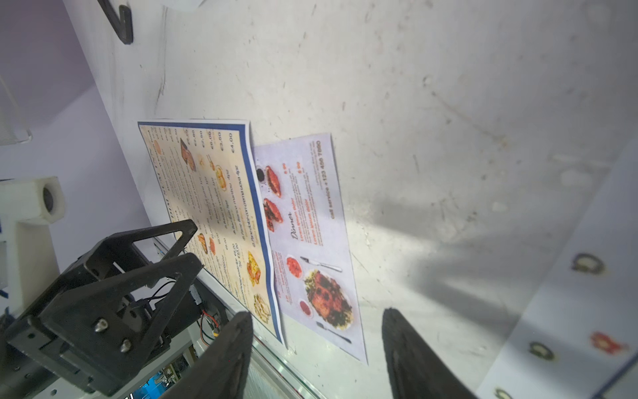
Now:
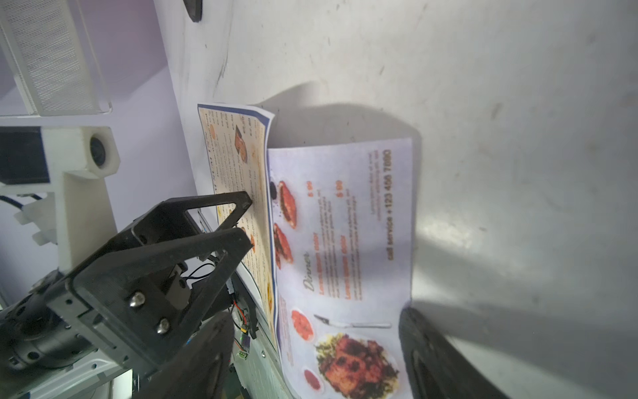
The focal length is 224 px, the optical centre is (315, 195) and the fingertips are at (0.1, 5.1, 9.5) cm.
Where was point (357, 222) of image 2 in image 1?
[311, 190]
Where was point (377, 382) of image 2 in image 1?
[340, 312]
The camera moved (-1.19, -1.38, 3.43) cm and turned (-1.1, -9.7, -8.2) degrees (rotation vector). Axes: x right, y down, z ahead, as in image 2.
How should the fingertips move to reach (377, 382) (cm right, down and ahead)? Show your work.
Match in image 1: (340, 312)
Lens distortion: small
Corrected for the turn = (340, 312) rotated by (1.1, 9.7, 8.2) degrees = (362, 315)
Parallax in y = 315 - 382 = -67 px
Pixels from centre = 315 - 195 = 120 px
Depth = (focal length * move down - pixels from centre * move ahead) / parallax = (224 * (-1.38) - 120 * 3.43) / (-67) = (-309.12 - 411.6) / (-67) = -720.72 / (-67) = 10.8 cm
Right of the camera: about 3.0 cm
Down from the camera: about 8.4 cm
Offset = (right, down, depth) - fingertips = (3.0, 8.4, 10.8) - (0.1, 5.1, 9.5) = (2.9, 3.3, 1.3) cm
Is that point where the fingertips would close? no
